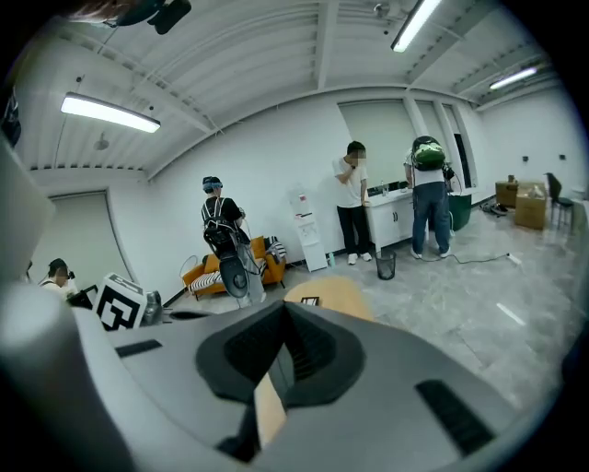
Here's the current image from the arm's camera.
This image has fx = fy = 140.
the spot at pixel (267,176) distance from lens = 1.96 meters
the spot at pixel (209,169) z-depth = 2.00 meters
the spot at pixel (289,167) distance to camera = 1.90 meters
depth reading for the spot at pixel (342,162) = 1.54 meters
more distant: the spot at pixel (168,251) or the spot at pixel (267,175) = The spot at pixel (168,251)
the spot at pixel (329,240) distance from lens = 2.11 meters
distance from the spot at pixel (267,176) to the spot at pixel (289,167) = 0.35 meters
